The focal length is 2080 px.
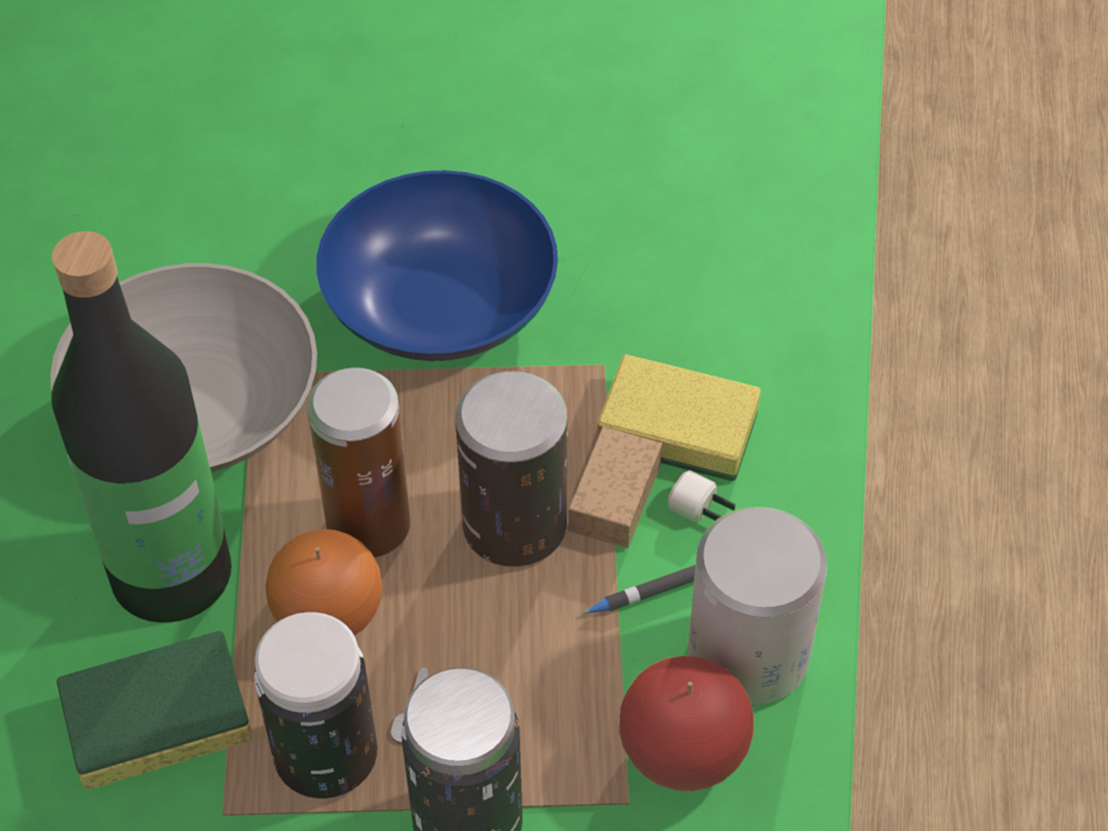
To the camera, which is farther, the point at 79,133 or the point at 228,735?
the point at 79,133

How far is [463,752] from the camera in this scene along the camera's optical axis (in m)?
1.08

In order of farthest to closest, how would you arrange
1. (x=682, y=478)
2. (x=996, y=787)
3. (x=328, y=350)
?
(x=996, y=787) > (x=328, y=350) > (x=682, y=478)

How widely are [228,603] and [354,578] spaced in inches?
4.12

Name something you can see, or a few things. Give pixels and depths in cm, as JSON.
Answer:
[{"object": "jar", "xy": [463, 753], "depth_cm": 107.7}, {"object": "charger", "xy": [695, 498], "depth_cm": 130.8}]

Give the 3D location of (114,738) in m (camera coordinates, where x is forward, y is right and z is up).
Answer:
(1.201, -0.254, -0.186)

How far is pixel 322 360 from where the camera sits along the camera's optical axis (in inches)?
55.19

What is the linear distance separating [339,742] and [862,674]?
3.807 ft

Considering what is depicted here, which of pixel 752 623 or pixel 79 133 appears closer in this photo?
pixel 752 623

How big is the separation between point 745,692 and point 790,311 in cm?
33.3

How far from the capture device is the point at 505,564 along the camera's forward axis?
4.245 feet

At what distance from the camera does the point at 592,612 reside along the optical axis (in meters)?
1.27

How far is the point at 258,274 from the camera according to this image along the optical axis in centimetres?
144.7

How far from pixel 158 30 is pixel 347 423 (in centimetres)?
52.8

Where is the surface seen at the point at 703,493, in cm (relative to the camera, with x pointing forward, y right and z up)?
(131.0, 9.4, -4.9)

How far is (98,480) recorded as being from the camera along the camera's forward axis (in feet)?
3.81

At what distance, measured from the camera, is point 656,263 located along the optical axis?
4.765 feet

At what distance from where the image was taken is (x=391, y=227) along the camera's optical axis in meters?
1.45
